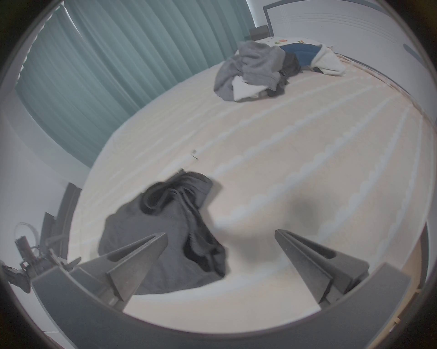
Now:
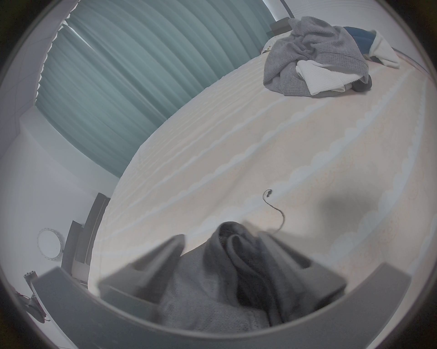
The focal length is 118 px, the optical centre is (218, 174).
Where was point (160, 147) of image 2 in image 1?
[134, 133]
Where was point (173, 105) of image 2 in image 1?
[148, 95]
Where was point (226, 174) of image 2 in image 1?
[177, 145]
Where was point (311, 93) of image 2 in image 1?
[235, 99]
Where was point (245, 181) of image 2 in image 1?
[185, 147]
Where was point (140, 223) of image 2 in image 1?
[120, 185]
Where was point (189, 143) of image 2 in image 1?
[159, 130]
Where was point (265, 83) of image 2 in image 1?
[215, 90]
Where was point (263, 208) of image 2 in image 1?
[189, 157]
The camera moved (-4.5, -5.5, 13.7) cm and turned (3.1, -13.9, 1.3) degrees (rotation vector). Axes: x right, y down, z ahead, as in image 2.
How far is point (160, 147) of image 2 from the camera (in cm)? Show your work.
Same point in image 1: (134, 133)
Lens distortion: too large to triangulate
Depth by eye ≈ 50.0 cm
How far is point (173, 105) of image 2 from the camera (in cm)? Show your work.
Same point in image 1: (148, 95)
Lens distortion: too large to triangulate
Depth by eye ≈ 120.4 cm
